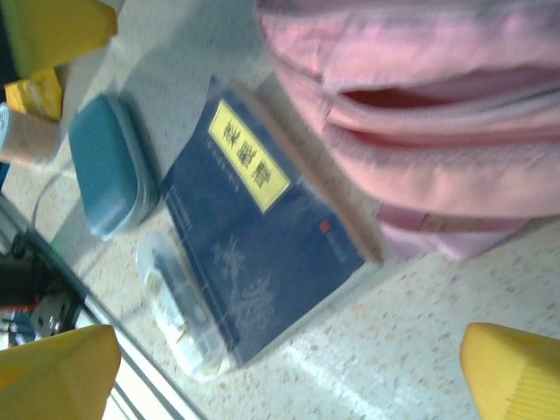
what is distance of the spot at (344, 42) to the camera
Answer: Around 155 millimetres
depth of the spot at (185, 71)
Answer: Around 365 millimetres
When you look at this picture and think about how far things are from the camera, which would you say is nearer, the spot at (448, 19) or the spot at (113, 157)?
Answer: The spot at (448, 19)
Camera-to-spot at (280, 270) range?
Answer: Around 241 millimetres
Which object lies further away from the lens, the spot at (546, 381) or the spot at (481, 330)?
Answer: The spot at (481, 330)
